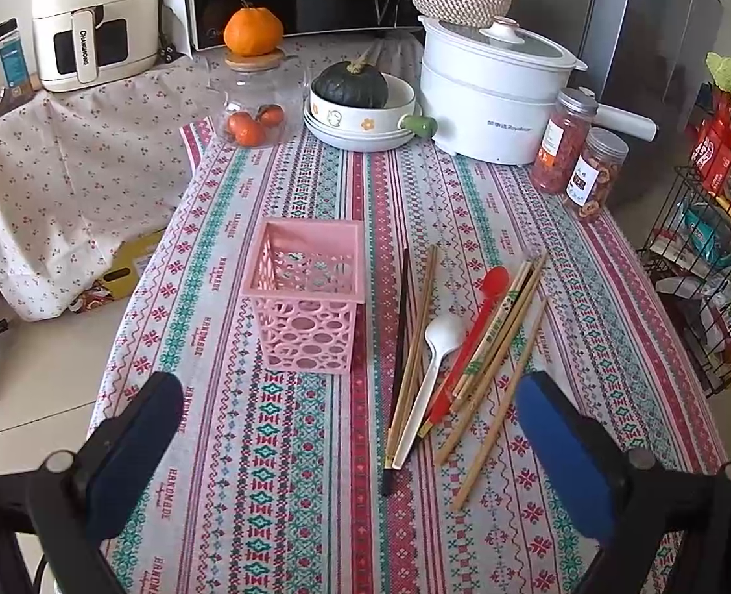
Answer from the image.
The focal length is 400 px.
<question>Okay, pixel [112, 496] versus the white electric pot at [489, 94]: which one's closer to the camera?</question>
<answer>pixel [112, 496]</answer>
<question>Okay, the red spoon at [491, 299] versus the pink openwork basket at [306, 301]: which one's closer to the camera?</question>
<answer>the pink openwork basket</answer>
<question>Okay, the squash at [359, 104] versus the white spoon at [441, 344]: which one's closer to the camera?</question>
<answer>the white spoon</answer>
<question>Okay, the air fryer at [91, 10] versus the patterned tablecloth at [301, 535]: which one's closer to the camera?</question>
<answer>the patterned tablecloth</answer>
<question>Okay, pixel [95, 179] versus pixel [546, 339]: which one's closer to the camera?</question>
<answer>pixel [546, 339]</answer>
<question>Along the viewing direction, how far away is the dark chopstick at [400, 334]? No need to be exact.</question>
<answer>around 0.34 meters</answer>
